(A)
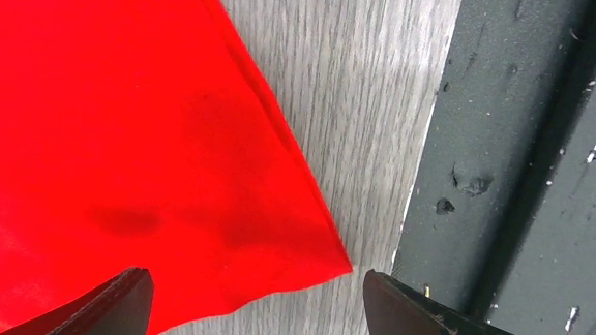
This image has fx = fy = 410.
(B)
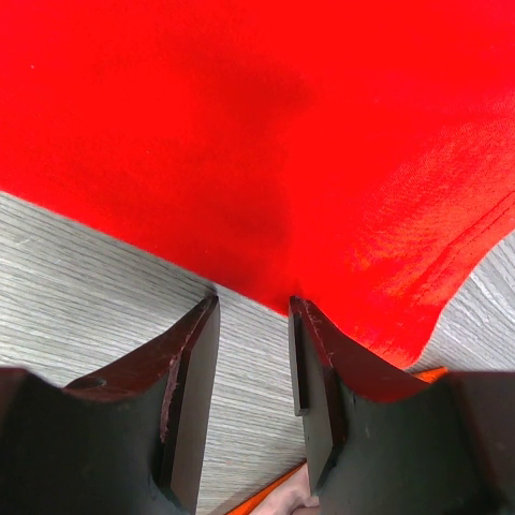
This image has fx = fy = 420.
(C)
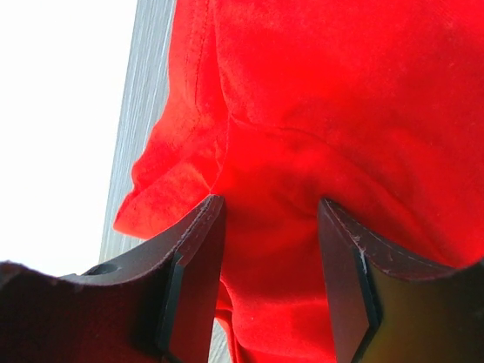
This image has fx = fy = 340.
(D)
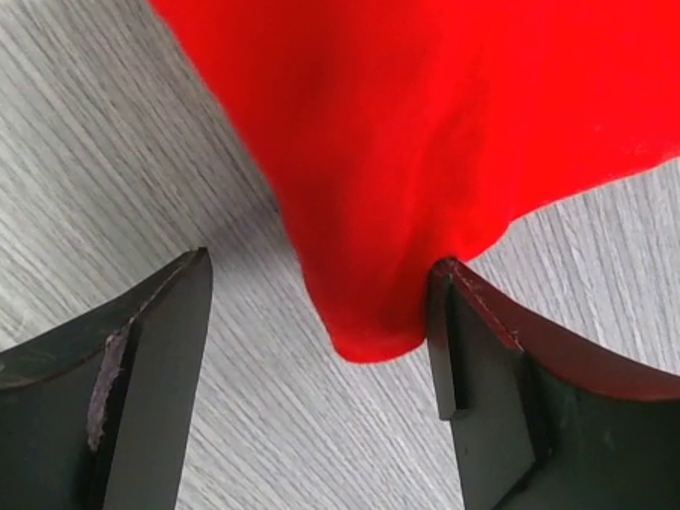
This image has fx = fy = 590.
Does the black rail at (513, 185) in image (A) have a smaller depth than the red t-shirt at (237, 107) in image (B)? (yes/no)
no
